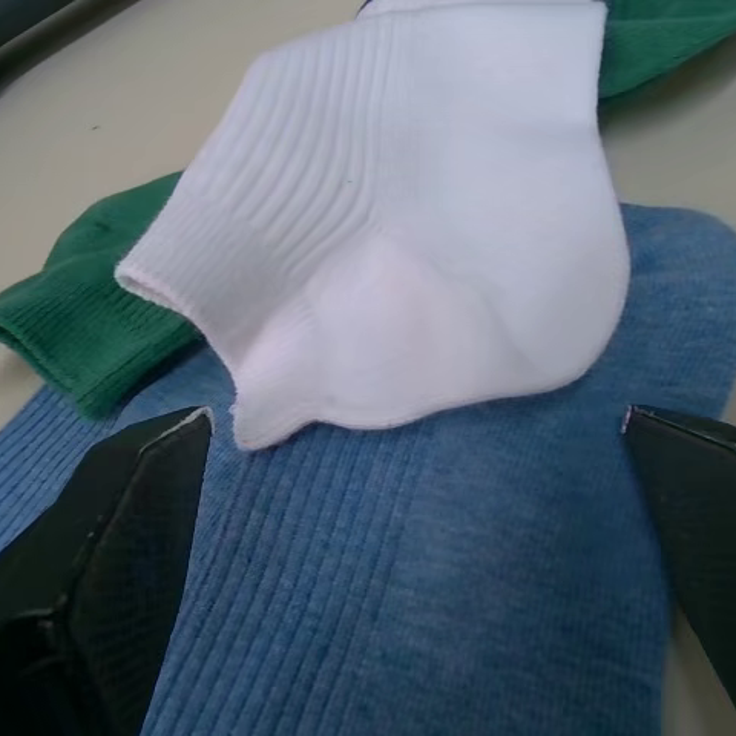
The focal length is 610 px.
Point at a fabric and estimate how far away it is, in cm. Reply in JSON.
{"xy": [402, 256], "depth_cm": 11.7}
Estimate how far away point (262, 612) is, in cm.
9.5
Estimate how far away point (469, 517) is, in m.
0.095
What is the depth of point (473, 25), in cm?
13.9
